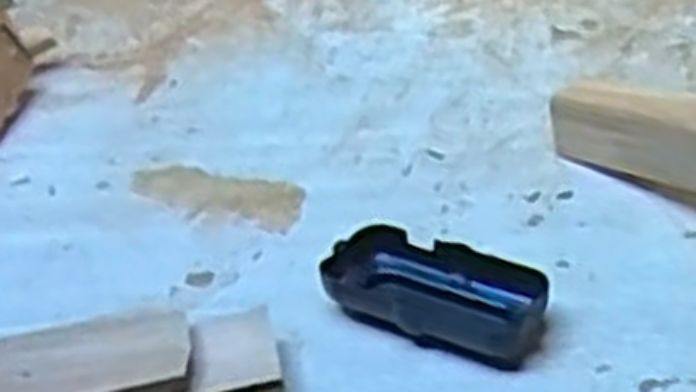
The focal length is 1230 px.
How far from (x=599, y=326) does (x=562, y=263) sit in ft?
0.17

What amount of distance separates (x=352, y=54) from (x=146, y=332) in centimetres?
33.2

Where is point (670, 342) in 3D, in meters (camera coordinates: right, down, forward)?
(0.153, 0.069, 0.576)

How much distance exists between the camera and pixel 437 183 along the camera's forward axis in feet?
2.31

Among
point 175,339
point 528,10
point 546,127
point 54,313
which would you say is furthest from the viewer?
point 528,10

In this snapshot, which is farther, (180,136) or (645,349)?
(180,136)

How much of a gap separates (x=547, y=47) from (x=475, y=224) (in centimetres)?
20.3

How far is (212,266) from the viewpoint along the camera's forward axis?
66.2 centimetres

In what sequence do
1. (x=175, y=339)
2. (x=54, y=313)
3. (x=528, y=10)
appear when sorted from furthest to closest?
(x=528, y=10), (x=54, y=313), (x=175, y=339)

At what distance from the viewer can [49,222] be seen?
0.72 meters

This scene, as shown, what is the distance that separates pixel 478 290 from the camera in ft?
1.96

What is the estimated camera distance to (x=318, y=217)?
0.69 metres

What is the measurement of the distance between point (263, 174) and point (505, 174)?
143 mm

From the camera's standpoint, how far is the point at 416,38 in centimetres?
85.2

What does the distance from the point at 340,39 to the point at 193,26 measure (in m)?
0.11

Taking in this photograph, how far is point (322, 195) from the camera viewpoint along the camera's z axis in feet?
2.32

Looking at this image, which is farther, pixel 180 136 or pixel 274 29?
pixel 274 29

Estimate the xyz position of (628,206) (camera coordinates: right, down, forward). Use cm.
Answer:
(15.4, 0.6, 67.1)

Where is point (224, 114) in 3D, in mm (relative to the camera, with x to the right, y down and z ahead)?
(-78, -52, 791)

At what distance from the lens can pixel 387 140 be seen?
0.75 meters

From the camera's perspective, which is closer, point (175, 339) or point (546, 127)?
point (175, 339)

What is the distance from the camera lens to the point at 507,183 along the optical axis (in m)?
0.70

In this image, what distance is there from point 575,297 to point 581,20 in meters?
0.30
